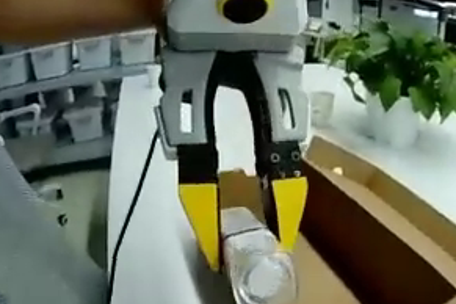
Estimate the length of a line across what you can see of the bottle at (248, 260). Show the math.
Physical span ≈ 2.8 cm
Edge pixels: (226, 266), (284, 251)
Apparent span = √((284 − 226)² + (266 − 251)²) = 60 px
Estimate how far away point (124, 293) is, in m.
0.335
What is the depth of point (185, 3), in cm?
14.7
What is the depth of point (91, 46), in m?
1.966
